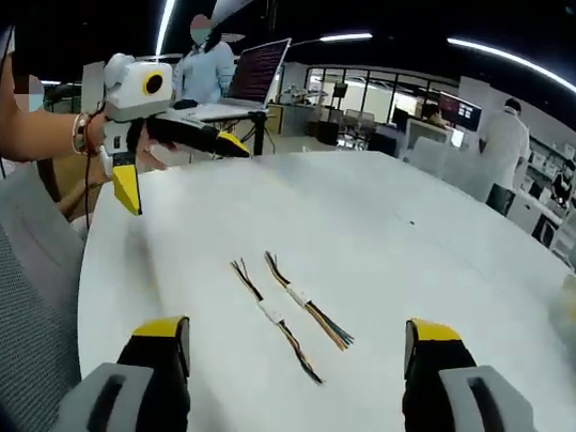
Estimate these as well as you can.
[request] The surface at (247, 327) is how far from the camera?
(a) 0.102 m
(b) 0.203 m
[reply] (b) 0.203 m
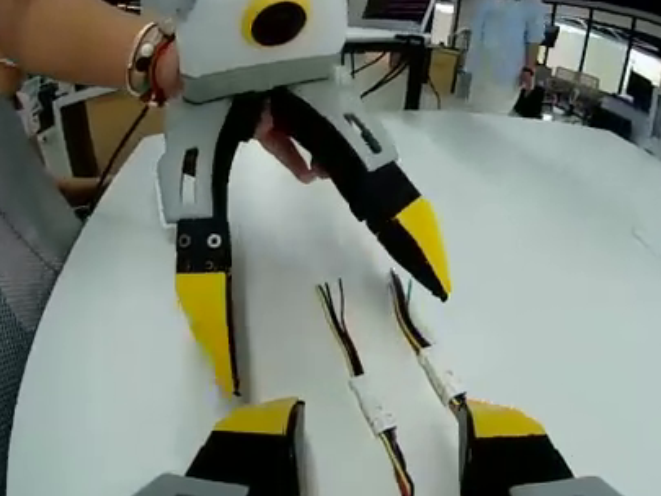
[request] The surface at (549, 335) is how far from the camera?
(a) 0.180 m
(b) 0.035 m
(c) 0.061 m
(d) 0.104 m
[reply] (a) 0.180 m
